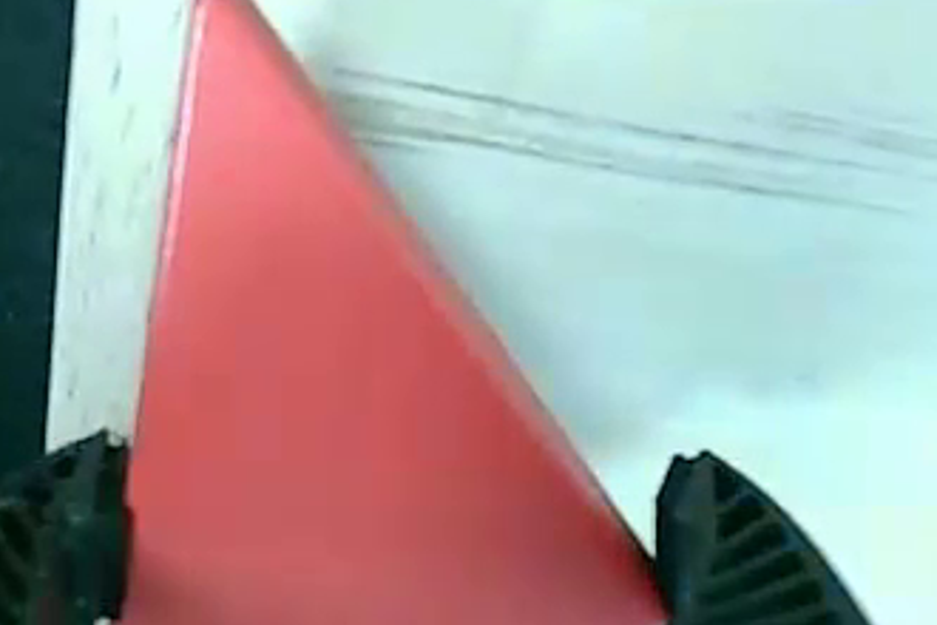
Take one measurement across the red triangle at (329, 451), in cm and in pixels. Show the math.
Real span ≈ 4.2 cm
Endpoints: (137, 427), (598, 487)
Span in the image = sqrt((598 - 137)^2 + (487 - 427)^2) = 465 px
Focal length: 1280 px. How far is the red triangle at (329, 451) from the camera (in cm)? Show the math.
Depth = focal length * real span / span in the image = 1280 * 4.2 / 465 = 11.6 cm
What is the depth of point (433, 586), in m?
0.121
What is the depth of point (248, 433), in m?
0.116
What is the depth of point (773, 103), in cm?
12.1
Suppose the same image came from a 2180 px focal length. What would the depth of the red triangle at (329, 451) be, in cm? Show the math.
Depth = focal length * real span / span in the image = 2180 * 4.2 / 465 = 19.7 cm
